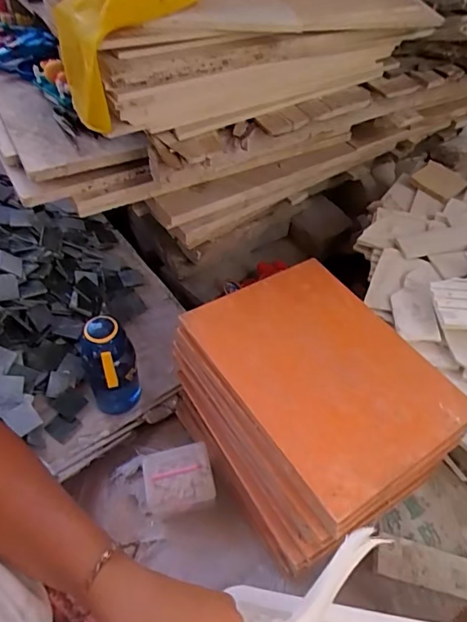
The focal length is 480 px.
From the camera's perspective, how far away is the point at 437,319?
0.790m

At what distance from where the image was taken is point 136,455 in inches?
35.73

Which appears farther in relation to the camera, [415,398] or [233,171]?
[233,171]

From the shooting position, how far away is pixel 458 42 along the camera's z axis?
868mm

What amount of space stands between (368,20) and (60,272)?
0.750m

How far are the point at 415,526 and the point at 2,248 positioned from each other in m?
0.940

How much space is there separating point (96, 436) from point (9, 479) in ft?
1.913

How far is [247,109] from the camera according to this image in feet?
2.478

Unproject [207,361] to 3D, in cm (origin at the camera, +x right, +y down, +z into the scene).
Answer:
(-3.7, 7.1, 67.4)

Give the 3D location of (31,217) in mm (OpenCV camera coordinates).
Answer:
(-440, -204, 1038)

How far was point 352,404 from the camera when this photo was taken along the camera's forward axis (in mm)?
643

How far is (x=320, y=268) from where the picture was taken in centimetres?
81.0

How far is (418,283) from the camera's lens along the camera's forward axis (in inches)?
34.16

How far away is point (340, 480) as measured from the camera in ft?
1.846

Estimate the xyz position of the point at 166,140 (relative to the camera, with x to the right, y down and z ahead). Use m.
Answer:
(-0.103, -0.262, 0.722)

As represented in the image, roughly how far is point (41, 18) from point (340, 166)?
26.27 inches

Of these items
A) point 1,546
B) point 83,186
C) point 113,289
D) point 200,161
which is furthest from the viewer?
point 113,289

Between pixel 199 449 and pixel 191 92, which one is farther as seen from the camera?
pixel 199 449

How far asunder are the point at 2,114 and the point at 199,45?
0.391 meters

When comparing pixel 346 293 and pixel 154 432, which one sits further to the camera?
pixel 154 432

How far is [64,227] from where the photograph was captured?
1121 mm

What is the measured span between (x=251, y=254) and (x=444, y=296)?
581 mm

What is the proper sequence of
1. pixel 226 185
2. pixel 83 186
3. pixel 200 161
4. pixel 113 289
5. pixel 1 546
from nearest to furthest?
pixel 1 546
pixel 200 161
pixel 83 186
pixel 226 185
pixel 113 289
